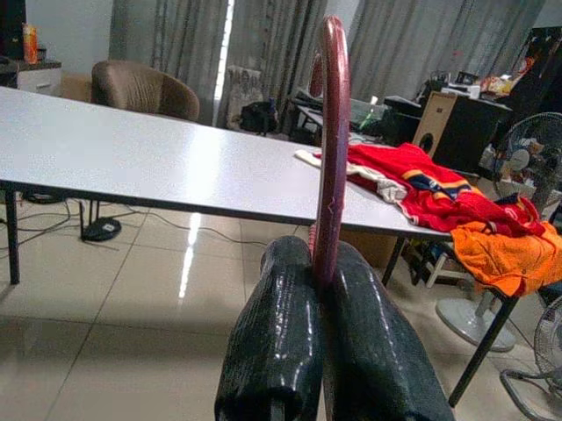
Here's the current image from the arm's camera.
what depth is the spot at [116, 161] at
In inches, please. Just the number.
29.6

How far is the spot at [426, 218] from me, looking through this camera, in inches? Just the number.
34.4

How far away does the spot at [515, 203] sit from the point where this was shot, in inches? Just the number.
37.6

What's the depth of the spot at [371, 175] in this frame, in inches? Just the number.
40.0

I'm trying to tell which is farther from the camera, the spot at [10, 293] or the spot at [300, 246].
spot at [10, 293]

